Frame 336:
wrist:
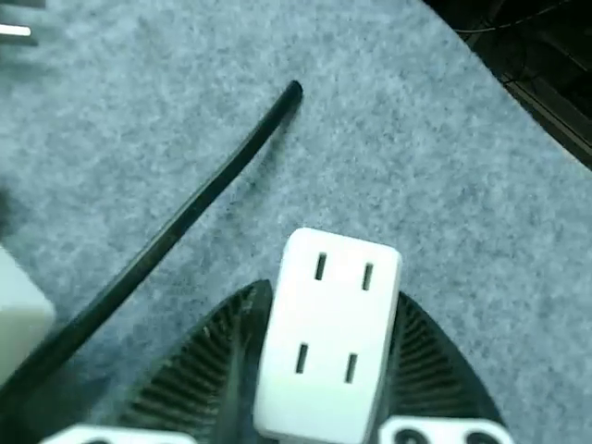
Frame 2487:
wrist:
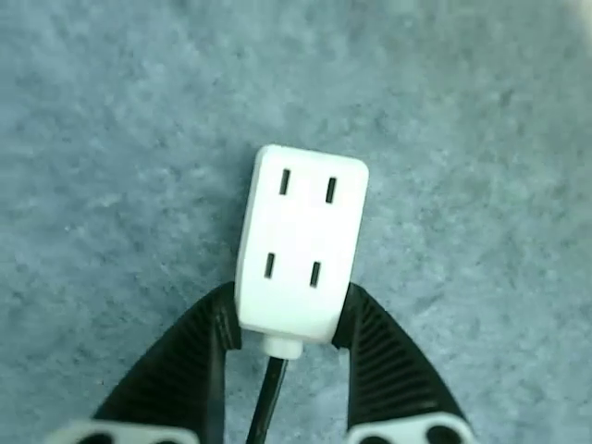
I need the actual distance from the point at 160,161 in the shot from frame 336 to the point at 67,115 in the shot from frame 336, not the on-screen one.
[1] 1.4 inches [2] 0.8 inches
1
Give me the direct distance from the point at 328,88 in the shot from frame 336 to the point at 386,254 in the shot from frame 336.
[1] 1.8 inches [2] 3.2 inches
2
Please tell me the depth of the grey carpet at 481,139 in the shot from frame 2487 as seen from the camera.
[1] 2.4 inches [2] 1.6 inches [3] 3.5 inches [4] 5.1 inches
4
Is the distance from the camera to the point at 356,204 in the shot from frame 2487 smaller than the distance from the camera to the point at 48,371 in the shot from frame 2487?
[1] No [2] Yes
2
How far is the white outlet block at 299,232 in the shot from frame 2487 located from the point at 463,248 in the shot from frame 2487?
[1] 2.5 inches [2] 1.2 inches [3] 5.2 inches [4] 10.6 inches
1
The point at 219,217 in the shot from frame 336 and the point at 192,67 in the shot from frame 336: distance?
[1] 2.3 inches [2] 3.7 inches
1
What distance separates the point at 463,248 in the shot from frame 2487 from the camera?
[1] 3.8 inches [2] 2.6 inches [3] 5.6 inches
3
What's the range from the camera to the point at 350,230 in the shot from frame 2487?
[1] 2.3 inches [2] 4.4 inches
2
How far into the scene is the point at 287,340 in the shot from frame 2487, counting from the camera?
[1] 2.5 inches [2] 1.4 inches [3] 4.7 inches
3
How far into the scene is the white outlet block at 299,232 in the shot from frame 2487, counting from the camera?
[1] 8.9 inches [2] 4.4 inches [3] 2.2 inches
2
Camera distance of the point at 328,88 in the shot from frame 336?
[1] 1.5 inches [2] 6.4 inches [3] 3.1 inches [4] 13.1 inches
2
